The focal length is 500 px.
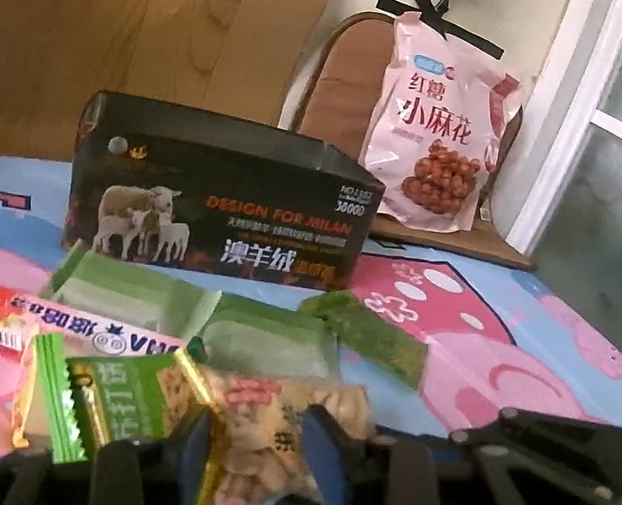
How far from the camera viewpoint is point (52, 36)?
1.283ft

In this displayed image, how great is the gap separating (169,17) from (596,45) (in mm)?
610

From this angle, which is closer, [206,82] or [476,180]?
[206,82]

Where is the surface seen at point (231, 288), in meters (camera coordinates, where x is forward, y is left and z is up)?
(0.313, 0.050, -0.022)

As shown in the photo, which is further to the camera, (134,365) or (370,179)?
(370,179)

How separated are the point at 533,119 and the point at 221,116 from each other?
1.777ft

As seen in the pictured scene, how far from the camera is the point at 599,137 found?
2.092 ft

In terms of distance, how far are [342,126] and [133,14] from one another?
267 millimetres

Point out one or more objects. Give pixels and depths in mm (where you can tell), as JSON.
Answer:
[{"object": "pink strip packet", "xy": [66, 320]}, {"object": "clear peanut packet", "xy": [274, 431]}, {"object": "green cracker packet", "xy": [119, 398], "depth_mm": 142}, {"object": "pink snack bag", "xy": [441, 143], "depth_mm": 533}, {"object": "dark green packet", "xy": [368, 337], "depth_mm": 302}, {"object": "open black box", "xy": [220, 216], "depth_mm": 303}]

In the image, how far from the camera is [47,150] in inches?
17.40

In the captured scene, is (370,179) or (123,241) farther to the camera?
(370,179)

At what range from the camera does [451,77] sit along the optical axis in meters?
0.508

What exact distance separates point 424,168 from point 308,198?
0.870ft

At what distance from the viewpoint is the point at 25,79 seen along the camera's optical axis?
15.73 inches

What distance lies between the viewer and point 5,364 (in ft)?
0.607

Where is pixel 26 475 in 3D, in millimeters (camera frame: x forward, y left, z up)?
(72, 50, -39)

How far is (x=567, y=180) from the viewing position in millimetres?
684

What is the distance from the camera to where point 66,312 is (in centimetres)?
19.2
